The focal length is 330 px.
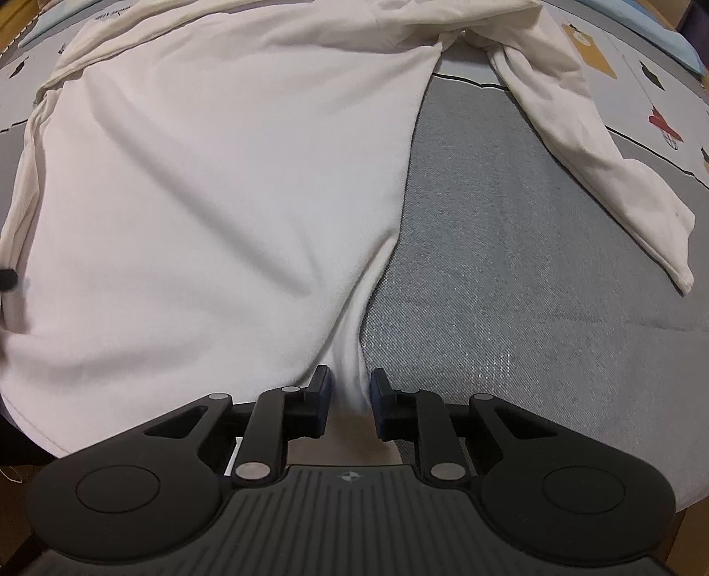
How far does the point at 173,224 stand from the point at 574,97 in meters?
0.364

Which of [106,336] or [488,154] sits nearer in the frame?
[106,336]

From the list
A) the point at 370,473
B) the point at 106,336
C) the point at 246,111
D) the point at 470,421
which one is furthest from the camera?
the point at 246,111

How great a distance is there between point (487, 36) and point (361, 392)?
1.011ft

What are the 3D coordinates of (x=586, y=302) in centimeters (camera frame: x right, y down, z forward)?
(15.3, 0.3, 17.8)

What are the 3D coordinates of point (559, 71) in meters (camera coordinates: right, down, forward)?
(0.203, -0.223, 0.219)

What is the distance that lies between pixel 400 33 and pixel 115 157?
0.255m

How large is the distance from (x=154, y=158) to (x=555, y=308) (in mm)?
287

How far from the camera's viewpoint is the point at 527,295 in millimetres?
178

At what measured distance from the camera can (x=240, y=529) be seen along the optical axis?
41 millimetres

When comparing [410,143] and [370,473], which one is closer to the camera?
[370,473]

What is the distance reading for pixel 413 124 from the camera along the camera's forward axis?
8.21 inches

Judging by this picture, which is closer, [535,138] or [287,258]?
[287,258]

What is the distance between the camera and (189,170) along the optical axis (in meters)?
0.186

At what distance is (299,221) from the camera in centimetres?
18.0

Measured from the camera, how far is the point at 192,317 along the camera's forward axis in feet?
0.546

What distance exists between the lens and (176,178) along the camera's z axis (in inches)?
7.32

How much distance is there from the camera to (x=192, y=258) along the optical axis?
6.90 inches

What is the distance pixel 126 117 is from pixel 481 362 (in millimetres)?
323

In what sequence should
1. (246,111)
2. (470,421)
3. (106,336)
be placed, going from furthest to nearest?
(246,111)
(106,336)
(470,421)

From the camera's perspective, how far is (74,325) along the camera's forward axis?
0.160m

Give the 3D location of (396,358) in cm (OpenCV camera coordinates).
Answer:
(2.3, 3.0, 16.7)

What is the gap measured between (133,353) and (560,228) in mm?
282
